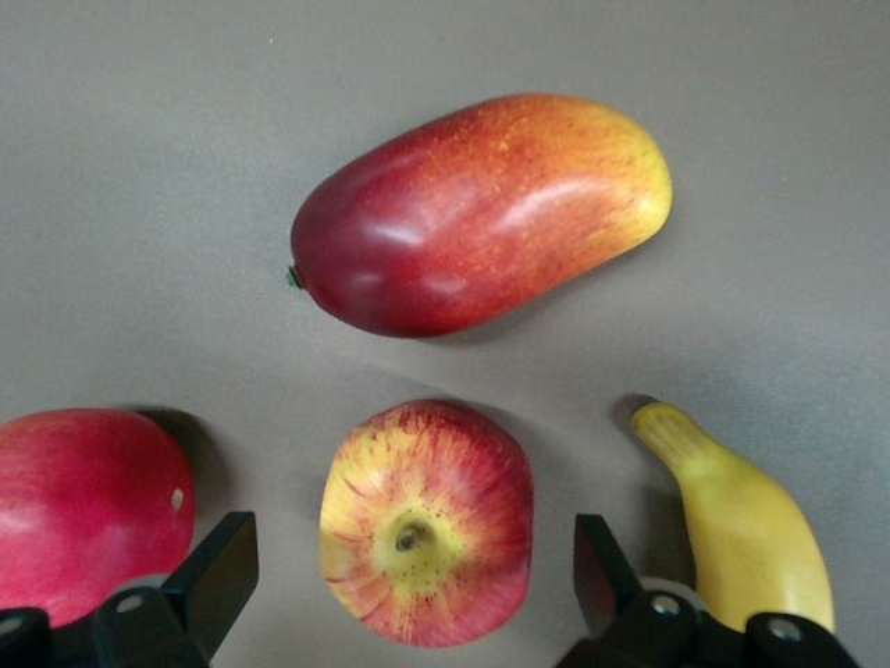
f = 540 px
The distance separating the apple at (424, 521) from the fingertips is 19 mm.
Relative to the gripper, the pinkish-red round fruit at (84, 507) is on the left.
